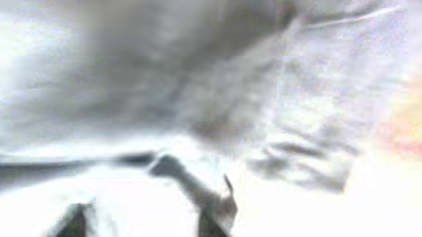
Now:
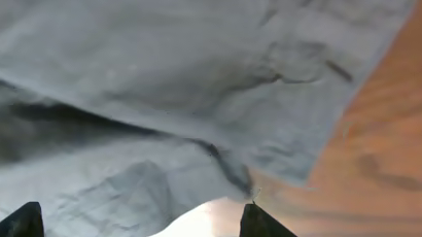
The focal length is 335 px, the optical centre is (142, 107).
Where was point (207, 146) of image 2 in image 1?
[128, 162]
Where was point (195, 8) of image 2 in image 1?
out of view
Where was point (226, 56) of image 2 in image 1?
[116, 17]
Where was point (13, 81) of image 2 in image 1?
out of view
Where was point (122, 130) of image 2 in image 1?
out of view
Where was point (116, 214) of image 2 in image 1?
out of view
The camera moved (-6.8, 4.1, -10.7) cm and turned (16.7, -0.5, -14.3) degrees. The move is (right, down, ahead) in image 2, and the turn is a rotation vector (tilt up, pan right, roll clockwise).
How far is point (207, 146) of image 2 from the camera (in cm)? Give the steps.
Same point in image 1: (128, 162)
Lens distortion: small
Without the rotation = (128, 162) rotated by (-16.7, 0.5, 14.3) degrees = (102, 264)
Parallax in y = 264 - 146 = 118 px
Pixels from centre = 264 - 107 = 157 px
Depth = (focal length × move down - pixels from centre × move ahead) / parallax = (335 × 4.1 - 157 × (-10.7)) / 118 = (1373.5 - (-1679.9)) / 118 = 3053.4 / 118 = 25.9 cm
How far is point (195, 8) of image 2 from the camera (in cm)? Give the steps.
Same point in image 1: out of view, so can't triangulate
Estimated depth ≈ 24.5 cm
